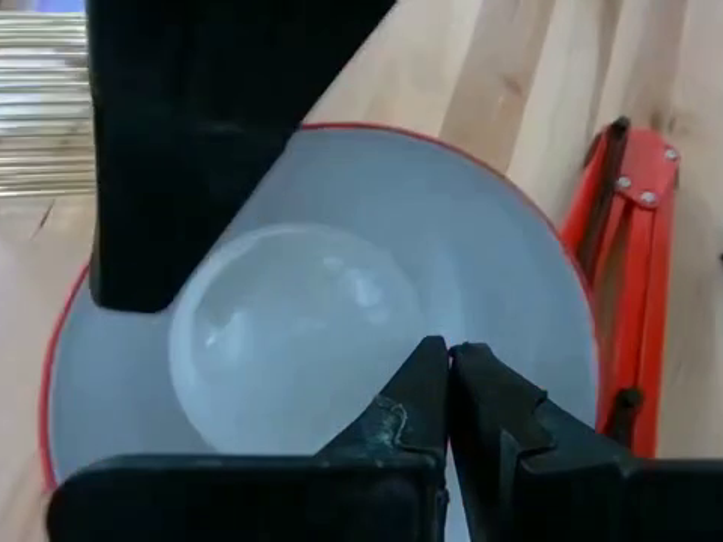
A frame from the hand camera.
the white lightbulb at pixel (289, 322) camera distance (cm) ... 14.8
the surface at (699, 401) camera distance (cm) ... 22.8
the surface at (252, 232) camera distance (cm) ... 14.5
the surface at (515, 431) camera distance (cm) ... 6.2
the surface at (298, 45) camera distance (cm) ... 7.6
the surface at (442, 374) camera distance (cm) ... 8.2
